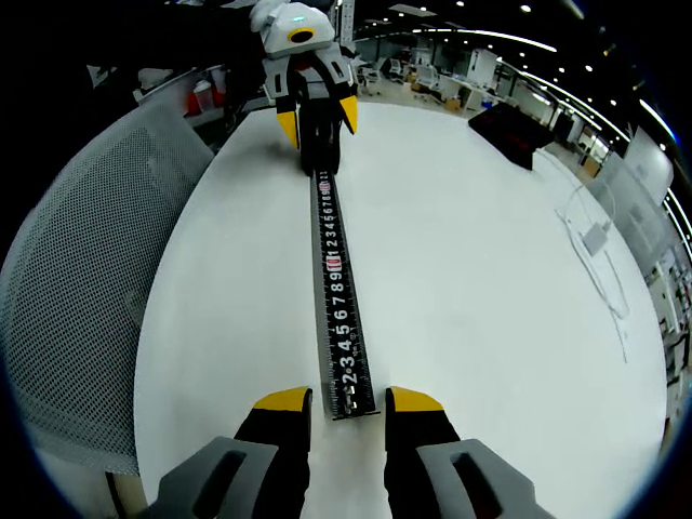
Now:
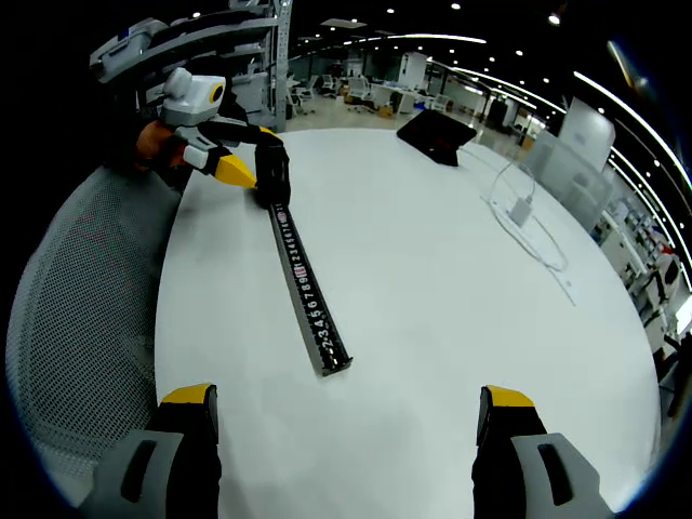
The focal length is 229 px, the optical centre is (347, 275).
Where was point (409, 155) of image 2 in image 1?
[481, 148]
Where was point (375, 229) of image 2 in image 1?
[442, 223]
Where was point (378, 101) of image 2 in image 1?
[446, 93]
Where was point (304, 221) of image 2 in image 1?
[354, 196]
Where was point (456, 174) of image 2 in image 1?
[530, 179]
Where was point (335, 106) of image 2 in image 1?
[402, 92]
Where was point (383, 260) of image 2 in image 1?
[447, 265]
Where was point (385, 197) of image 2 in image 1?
[456, 186]
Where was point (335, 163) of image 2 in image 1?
[400, 139]
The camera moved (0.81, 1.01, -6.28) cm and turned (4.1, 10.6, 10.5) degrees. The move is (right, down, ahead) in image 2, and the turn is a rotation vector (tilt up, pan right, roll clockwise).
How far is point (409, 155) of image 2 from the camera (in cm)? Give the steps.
Same point in image 1: (481, 148)
Lens distortion: too large to triangulate
Depth ~ 49.4 cm
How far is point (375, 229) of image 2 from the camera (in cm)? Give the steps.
Same point in image 1: (442, 223)
Lens distortion: too large to triangulate
Depth ~ 29.4 cm
